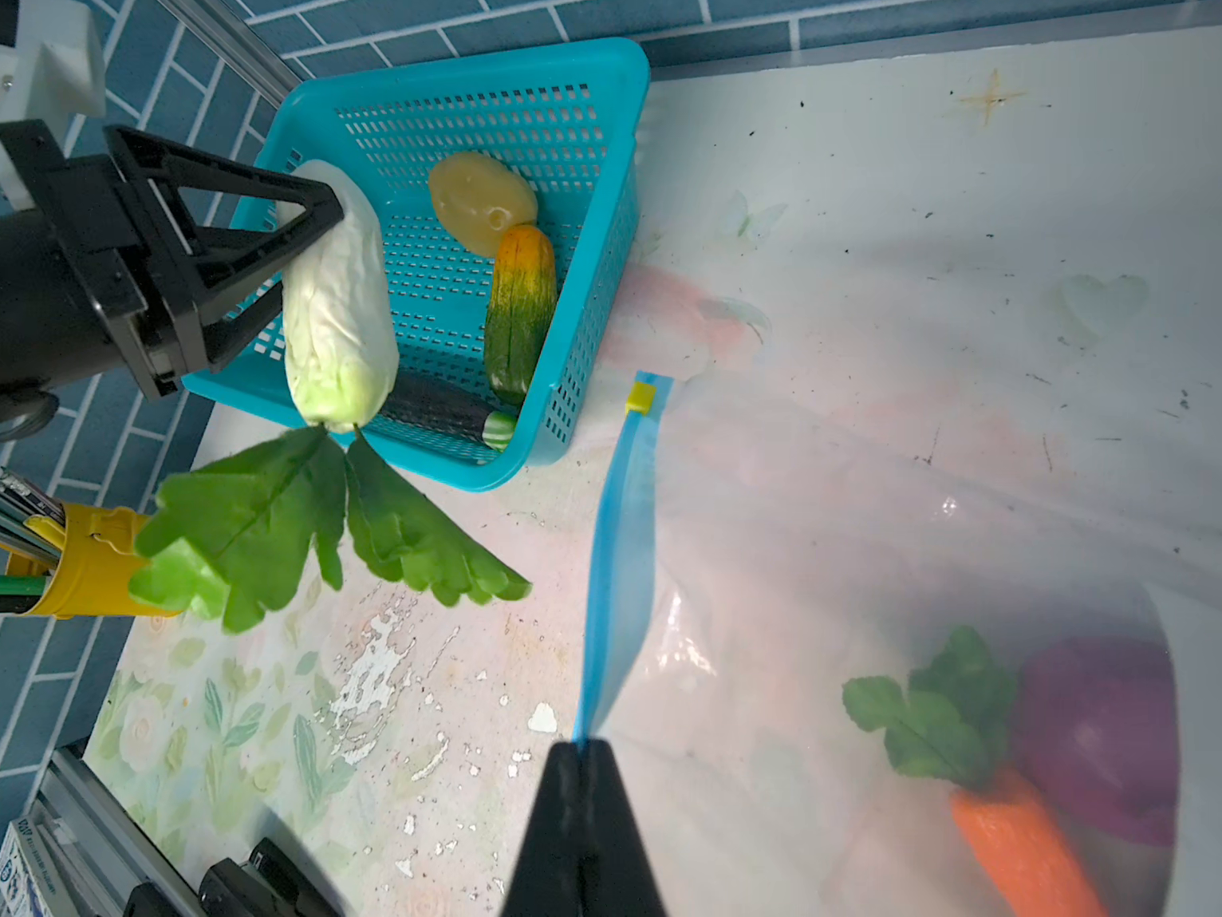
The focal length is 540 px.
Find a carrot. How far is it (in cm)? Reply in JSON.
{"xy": [1021, 847], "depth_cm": 24.7}
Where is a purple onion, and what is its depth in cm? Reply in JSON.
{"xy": [1097, 731], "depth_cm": 24.5}
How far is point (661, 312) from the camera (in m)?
0.386
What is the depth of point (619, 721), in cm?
33.7
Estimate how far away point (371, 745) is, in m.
0.409
